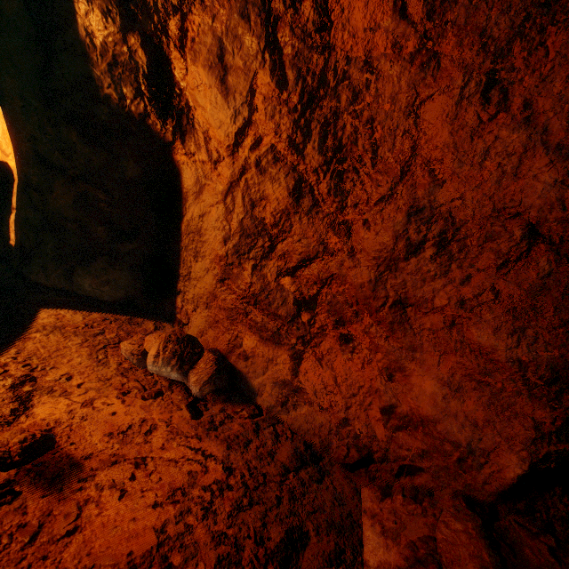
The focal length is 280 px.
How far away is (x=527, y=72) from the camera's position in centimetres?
109

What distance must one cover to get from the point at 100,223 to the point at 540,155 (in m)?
2.39

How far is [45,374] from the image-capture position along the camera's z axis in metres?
1.37

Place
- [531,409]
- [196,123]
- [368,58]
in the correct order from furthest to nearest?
1. [196,123]
2. [368,58]
3. [531,409]

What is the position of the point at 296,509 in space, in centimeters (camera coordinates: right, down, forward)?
(5, 88, 111)

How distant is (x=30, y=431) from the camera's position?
3.30 feet

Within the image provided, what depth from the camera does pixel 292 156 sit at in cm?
149

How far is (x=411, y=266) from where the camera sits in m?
1.32

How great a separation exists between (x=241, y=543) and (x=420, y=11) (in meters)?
2.11

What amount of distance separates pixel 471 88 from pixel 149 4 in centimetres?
157

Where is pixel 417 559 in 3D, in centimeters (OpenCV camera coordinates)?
(43, 90, 93)

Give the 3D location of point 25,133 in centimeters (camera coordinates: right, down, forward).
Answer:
(-166, -97, 182)

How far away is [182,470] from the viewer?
3.67 ft

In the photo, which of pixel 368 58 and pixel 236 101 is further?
pixel 236 101

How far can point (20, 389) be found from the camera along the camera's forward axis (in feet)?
4.11

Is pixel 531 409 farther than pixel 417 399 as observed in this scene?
No

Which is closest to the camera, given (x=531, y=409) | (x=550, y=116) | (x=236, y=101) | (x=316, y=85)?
(x=531, y=409)

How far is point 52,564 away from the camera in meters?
0.77

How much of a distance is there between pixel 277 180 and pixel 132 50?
1014 mm

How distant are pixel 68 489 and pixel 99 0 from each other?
2145 millimetres

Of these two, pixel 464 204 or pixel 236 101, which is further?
pixel 236 101

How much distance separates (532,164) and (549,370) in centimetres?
77

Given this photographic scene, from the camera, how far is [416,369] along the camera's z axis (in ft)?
4.15
